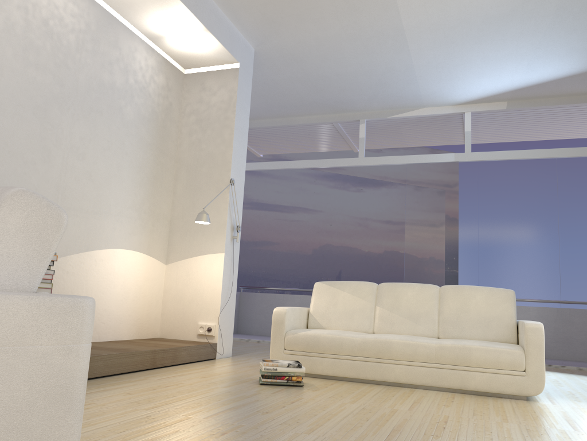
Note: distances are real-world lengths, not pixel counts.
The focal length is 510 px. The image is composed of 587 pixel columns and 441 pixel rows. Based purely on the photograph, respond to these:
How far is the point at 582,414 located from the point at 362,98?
512 centimetres

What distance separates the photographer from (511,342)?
428 cm

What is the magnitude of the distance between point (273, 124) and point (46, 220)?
725 centimetres

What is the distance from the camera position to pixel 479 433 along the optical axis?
2.58 m

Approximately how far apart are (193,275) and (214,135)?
61.5 inches

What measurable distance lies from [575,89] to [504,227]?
78.7 inches

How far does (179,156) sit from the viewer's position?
578 cm

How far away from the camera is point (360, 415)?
9.37 feet

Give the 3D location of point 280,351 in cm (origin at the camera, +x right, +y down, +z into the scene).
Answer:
(-12, 113, 438)

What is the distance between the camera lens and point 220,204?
5488 millimetres

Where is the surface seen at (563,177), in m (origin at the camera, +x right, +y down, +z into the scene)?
(3.59, -0.58, 6.77)

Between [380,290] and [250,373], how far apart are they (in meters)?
1.46

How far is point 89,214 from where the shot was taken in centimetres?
449

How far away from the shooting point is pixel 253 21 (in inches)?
216

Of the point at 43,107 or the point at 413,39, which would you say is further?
the point at 413,39

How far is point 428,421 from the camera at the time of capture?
2.79m

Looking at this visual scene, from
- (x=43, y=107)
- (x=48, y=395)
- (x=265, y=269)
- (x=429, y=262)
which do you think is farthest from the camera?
(x=265, y=269)

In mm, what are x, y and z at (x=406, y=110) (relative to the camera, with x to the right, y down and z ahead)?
(1700, -1648, 7633)

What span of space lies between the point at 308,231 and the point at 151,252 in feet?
24.7

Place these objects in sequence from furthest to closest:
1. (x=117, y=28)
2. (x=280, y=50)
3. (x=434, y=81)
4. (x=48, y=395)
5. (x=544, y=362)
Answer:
(x=434, y=81), (x=280, y=50), (x=117, y=28), (x=544, y=362), (x=48, y=395)

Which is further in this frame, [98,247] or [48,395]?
[98,247]

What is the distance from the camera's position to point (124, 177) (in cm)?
494

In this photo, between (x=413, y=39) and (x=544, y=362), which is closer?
(x=544, y=362)
